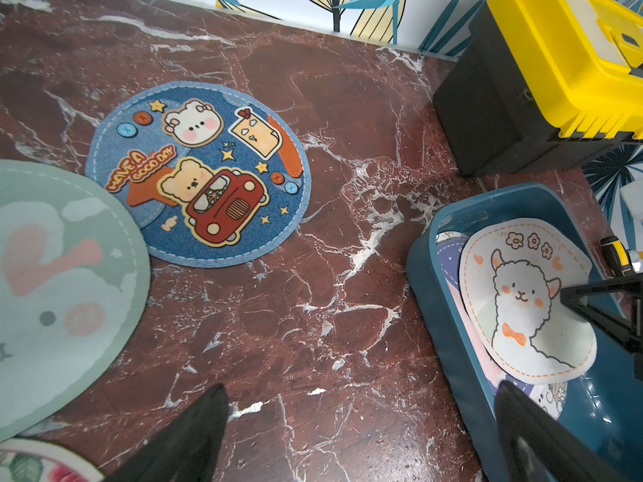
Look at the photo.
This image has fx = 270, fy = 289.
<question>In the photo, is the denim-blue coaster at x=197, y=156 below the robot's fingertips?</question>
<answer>no</answer>
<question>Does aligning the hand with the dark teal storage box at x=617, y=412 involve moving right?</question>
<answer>yes</answer>
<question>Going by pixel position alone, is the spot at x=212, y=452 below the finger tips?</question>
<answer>yes</answer>
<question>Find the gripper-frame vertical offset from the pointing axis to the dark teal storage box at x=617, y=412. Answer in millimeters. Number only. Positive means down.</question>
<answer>256</answer>
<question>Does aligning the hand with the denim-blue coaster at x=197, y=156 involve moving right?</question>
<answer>no</answer>
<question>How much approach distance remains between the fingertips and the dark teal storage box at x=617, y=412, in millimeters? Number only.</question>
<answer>153</answer>
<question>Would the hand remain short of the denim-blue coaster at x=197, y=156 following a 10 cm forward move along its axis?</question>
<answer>yes</answer>
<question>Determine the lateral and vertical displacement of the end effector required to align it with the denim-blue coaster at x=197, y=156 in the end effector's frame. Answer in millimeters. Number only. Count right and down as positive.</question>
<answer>[-152, -39]</answer>
